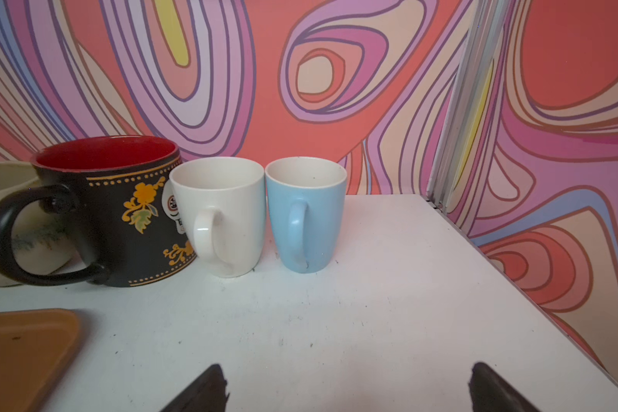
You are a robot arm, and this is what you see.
Q1. Does the handle at pixel 59,202 lie on the left-hand or right-hand side of the gripper?
A1. It's left for the handle at pixel 59,202.

Q2. In the approach direction, what's the distance between the fingertips and the handle at pixel 59,202?
A2. 12.1 centimetres from the fingertips.

Q3. In the wrist cam view, is the handle at pixel 59,202 up or down from where the gripper points, and by how much?
A3. 1.8 centimetres up.

